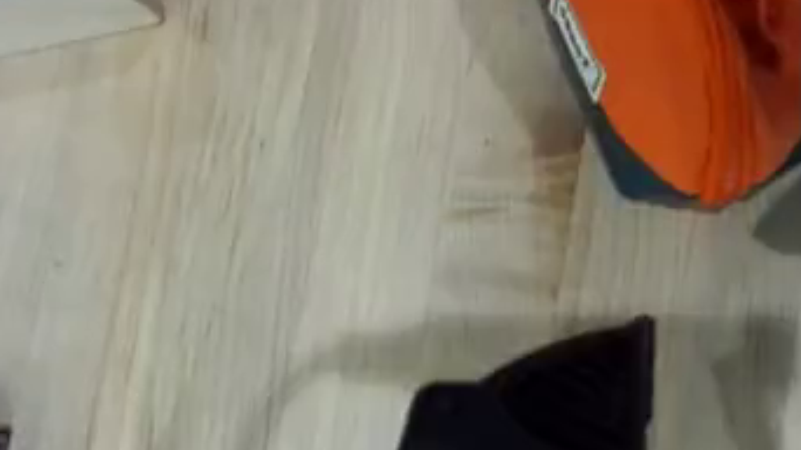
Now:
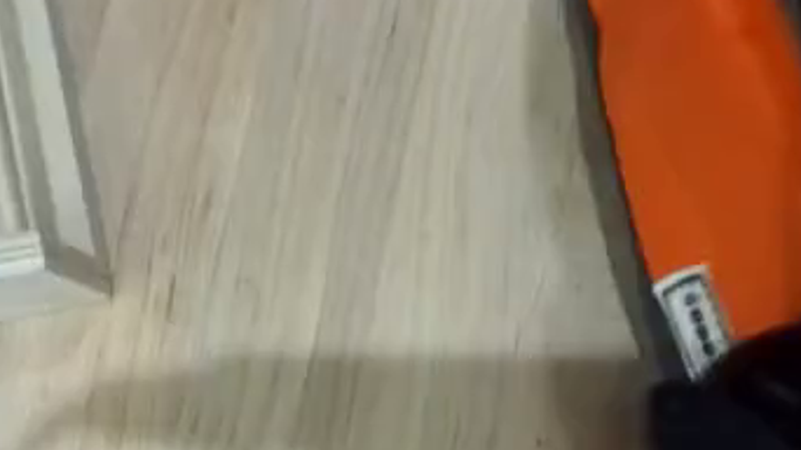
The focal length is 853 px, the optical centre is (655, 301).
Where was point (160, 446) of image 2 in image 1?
[200, 134]
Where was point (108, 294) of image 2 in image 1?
[160, 19]
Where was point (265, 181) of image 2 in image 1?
out of view
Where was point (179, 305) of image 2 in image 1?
[211, 30]
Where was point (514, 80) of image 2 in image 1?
out of view
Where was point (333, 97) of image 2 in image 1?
out of view
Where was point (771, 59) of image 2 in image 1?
out of view
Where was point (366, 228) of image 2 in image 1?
out of view
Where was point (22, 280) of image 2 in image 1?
out of view
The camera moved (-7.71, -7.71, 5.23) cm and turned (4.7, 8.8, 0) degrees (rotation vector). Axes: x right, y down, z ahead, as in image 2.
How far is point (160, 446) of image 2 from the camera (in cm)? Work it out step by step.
Match in image 1: (200, 134)
Lens distortion: small
Without the rotation = (200, 134) rotated by (-4.7, -8.8, 0) degrees = (23, 193)
Disparity in y = 193 − 446 = -253 px
Pixels from centre = 193 − 301 = -108 px
Depth = (focal length × move down − pixels from centre × move ahead) / disparity = (853 × (-7.71) − (-108) × 5.23) / (-253) = (-6576.63 − (-564.84)) / (-253) = -6011.79 / (-253) = 23.8 cm
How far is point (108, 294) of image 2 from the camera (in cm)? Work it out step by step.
Match in image 1: (160, 19)
Lens distortion: small
Without the rotation = (160, 19) rotated by (-4.7, -8.8, 0) degrees = (-18, 69)
Disparity in y = 69 − 294 = -225 px
Pixels from centre = 69 − 301 = -232 px
Depth = (focal length × move down − pixels from centre × move ahead) / disparity = (853 × (-7.71) − (-232) × 5.23) / (-225) = (-6576.63 − (-1213.36)) / (-225) = -5363.27 / (-225) = 23.8 cm
